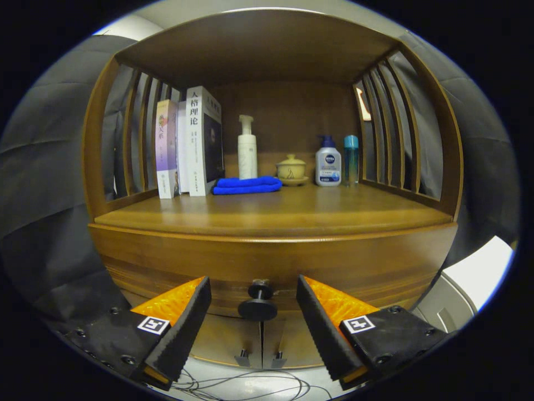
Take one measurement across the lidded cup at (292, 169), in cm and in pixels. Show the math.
Actual span ≈ 6.6 cm
Opposite edges: (276, 172), (305, 168)
Apparent span = √((305 - 276)² + (172 - 168)²) = 29 px
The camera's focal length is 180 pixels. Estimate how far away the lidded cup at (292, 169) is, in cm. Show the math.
Distance = focal length × actual span / apparent span = 180 × 6.6 / 29 = 41.0 cm
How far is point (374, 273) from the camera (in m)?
0.155
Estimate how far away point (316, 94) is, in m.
0.408
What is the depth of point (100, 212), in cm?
21.3
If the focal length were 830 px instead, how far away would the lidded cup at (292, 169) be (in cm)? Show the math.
Distance = focal length × actual span / apparent span = 830 × 6.6 / 29 = 188.9 cm
